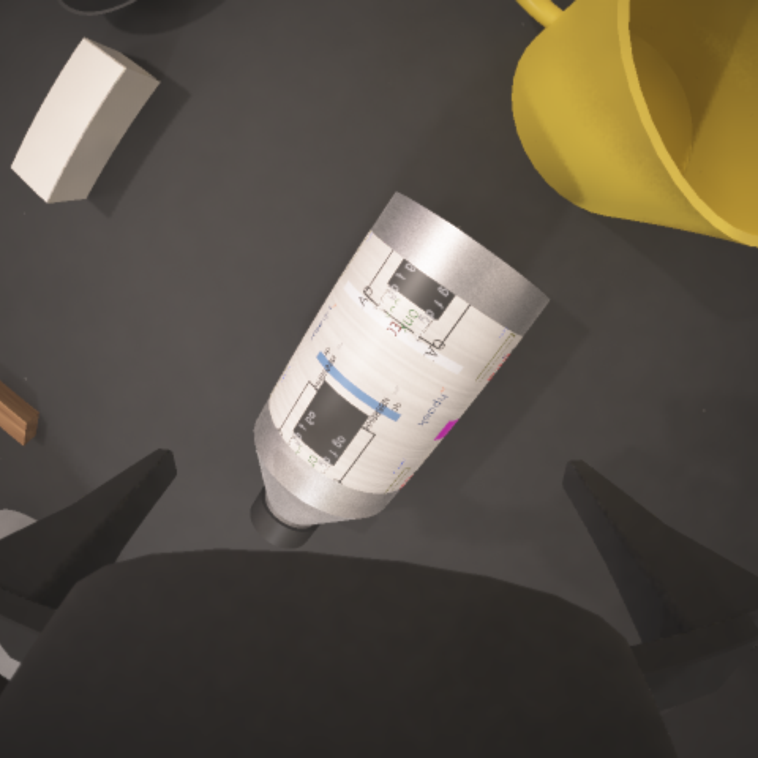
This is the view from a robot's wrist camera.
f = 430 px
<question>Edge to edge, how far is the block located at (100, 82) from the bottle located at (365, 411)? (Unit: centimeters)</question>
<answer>11</answer>
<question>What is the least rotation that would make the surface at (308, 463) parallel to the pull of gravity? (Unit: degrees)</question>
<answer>71</answer>
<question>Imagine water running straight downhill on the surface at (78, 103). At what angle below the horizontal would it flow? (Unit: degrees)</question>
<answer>0</answer>
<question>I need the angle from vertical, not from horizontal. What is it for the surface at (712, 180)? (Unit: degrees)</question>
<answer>0</answer>
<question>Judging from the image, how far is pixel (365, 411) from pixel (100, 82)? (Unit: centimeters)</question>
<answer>16</answer>
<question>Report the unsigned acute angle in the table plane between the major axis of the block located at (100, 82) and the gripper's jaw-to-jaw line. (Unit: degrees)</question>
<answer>48</answer>
